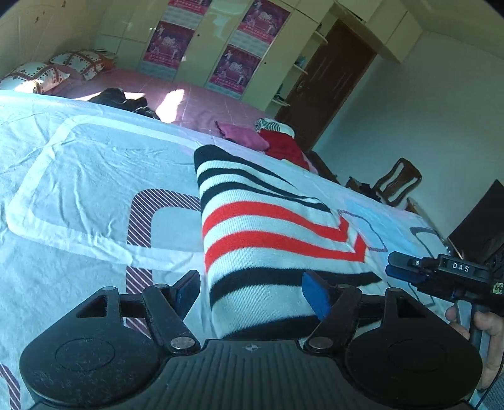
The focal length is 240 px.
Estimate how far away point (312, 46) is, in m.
2.317
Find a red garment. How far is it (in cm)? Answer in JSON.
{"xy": [283, 147], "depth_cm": 134.5}
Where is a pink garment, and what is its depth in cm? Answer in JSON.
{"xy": [243, 137], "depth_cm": 114.2}
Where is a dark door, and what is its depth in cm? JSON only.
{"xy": [328, 82], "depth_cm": 276.1}
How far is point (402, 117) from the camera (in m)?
2.190
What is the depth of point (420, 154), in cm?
198.7
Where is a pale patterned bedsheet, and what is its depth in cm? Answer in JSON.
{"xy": [88, 177], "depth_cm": 21.3}
